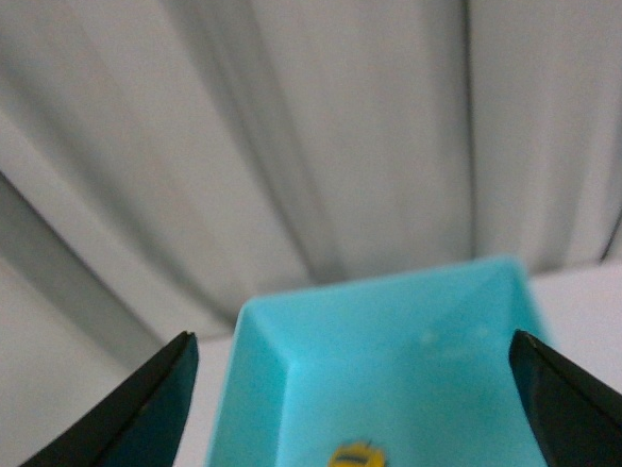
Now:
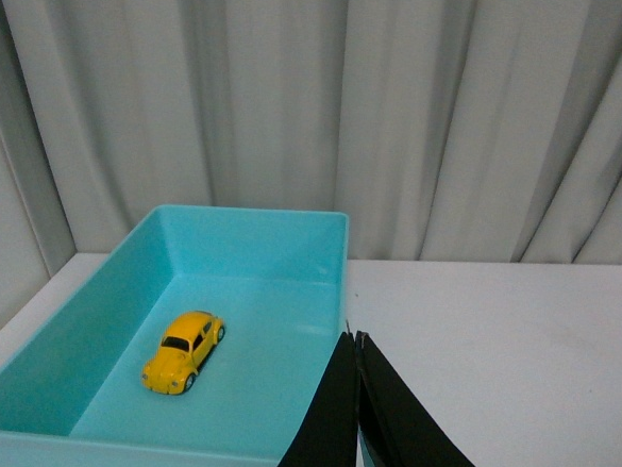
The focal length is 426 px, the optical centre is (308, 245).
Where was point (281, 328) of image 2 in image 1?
[461, 436]
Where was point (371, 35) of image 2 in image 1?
out of view
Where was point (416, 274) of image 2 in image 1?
[613, 286]
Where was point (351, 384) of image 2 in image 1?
on the gripper
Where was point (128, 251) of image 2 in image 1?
[235, 403]
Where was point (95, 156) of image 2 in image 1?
[147, 261]
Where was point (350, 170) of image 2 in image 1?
[499, 183]
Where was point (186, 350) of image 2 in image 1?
out of view
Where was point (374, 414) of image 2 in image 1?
on the gripper
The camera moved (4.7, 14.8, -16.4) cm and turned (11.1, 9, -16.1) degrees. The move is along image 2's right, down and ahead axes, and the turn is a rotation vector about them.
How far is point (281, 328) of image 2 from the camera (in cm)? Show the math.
In image 1: (461, 436)
Lens distortion: small
Without the rotation = (461, 436) rotated by (-11.1, -9, 16.1) degrees = (328, 566)
Shift in y = 566 - 328 = 238 px
Pixels from centre = 566 - 245 = 321 px
Depth = (focal length · move down - pixels from centre · move ahead) / shift = (426 · 14.8 - 321 · (-16.4)) / 238 = (6304.8 - (-5264.4)) / 238 = 11569.2 / 238 = 48.6 cm
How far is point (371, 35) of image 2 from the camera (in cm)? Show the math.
In image 1: out of view, so can't triangulate
Estimated depth ≈ 43.7 cm
